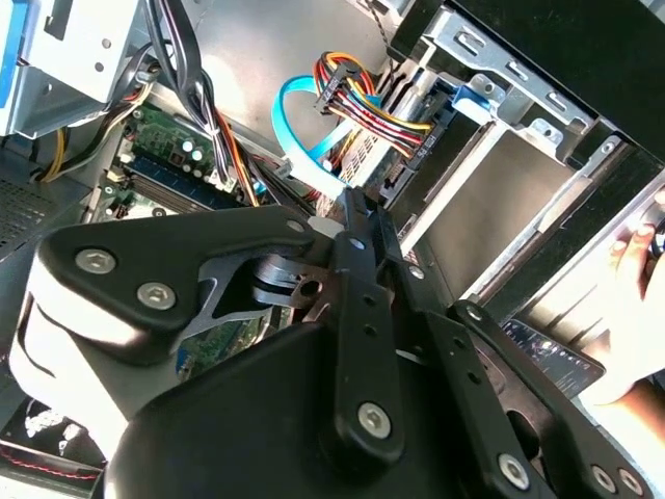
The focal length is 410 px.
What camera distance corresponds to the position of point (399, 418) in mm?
66

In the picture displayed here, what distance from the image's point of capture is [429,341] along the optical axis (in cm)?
9.3

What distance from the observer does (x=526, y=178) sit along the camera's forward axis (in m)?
0.248

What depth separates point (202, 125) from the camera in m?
0.268

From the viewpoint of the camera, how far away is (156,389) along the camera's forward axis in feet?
0.223

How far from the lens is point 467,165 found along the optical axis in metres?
0.196

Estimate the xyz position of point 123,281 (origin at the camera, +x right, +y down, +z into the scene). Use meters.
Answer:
(-0.036, 0.006, 0.071)

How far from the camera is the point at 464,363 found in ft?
0.288

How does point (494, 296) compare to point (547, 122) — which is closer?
point (547, 122)

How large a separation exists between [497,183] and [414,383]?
0.227 m

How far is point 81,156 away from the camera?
0.323 metres

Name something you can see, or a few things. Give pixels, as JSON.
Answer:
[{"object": "light blue data cable", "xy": [281, 121]}]

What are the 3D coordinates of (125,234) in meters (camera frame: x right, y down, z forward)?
(-0.041, -0.002, 0.081)

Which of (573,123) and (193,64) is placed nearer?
(573,123)

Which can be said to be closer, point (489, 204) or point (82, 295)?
point (82, 295)

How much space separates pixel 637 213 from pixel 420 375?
40.0cm

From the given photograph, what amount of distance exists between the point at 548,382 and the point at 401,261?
5.1 cm

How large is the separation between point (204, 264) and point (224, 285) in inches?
0.54
